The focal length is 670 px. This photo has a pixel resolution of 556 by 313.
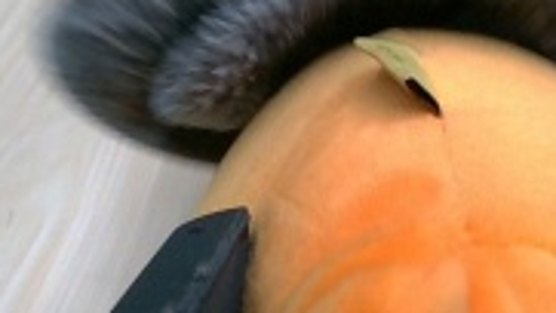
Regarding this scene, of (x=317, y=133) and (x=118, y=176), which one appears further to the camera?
(x=118, y=176)

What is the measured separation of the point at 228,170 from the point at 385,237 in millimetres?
39

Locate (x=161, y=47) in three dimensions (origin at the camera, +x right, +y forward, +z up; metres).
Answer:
(-0.022, 0.134, 0.021)

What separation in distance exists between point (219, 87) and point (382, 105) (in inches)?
1.58

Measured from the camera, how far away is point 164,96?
13.7cm

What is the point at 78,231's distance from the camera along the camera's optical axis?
236 mm

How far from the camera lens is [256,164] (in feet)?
0.339

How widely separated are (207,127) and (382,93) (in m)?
0.054

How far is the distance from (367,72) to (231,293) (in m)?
0.038

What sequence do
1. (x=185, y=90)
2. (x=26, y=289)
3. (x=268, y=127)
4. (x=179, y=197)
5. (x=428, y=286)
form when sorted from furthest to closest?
(x=179, y=197), (x=26, y=289), (x=185, y=90), (x=268, y=127), (x=428, y=286)

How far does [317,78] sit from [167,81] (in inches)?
1.58

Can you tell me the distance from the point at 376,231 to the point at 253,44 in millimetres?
52

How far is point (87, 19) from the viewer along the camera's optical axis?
0.447 ft

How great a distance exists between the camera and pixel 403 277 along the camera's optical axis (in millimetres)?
77

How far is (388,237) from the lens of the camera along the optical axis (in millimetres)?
81

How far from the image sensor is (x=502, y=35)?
0.412 ft

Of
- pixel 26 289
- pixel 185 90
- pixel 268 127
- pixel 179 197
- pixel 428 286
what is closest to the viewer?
pixel 428 286

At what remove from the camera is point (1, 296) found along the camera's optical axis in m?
0.219

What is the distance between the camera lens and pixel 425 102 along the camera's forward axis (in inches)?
3.64

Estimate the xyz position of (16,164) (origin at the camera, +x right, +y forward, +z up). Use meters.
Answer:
(-0.094, 0.260, -0.004)

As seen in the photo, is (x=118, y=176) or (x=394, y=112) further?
(x=118, y=176)

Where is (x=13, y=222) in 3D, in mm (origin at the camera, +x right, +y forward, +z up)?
(-89, 240, -23)
